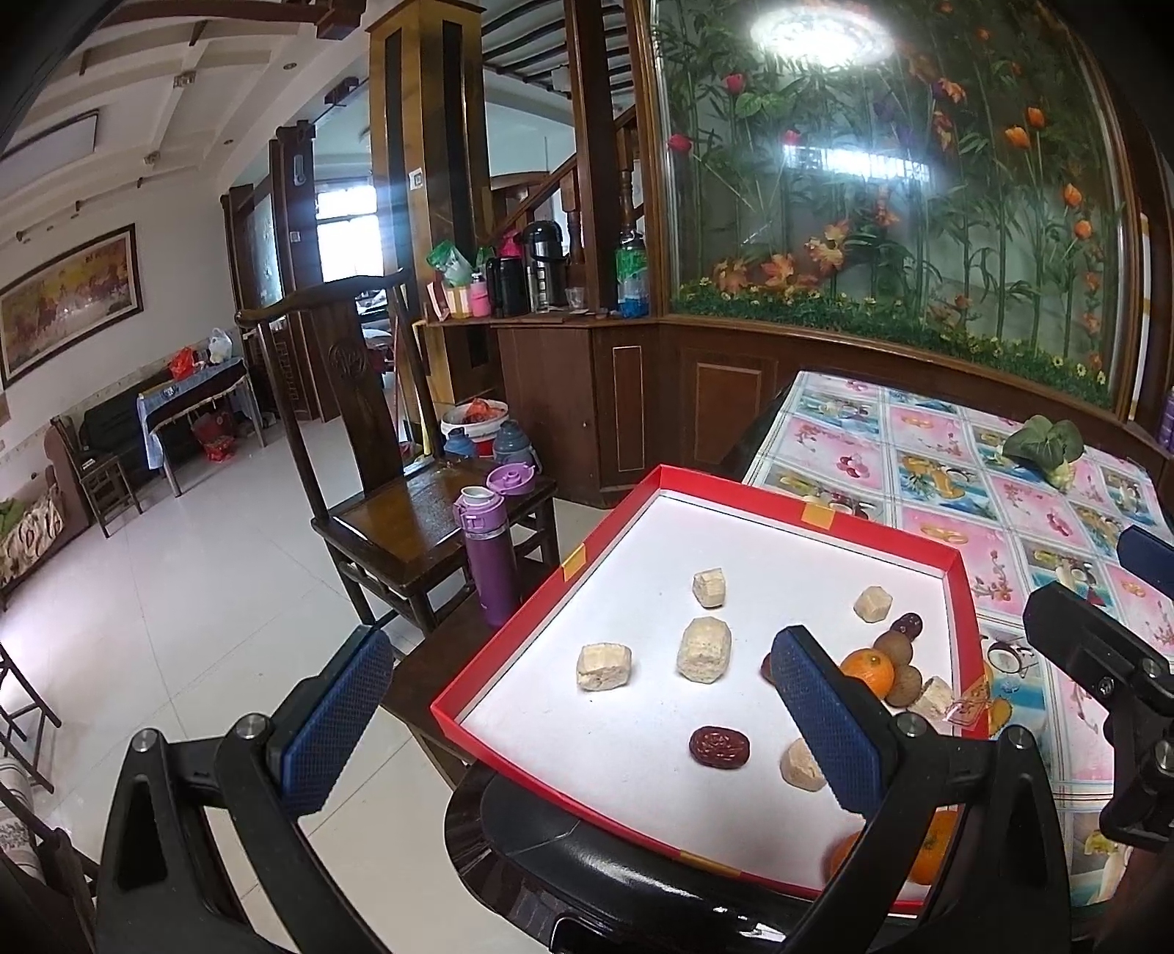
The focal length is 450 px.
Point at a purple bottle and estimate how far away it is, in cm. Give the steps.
Location: (478, 511)
Edge pixels: (468, 559), (513, 551)
Size in pixels = √((513 − 468)² + (559 − 551)²) = 46 px
Real size ≈ 6.0 cm
Depth = focal length × real size ÷ size in pixels = 450 × 6.0 ÷ 46 = 58.7 cm
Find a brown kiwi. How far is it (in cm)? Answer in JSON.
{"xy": [907, 684], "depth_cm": 17.7}
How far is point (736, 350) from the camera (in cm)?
136.9
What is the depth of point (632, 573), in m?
0.294
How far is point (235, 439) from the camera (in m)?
2.986
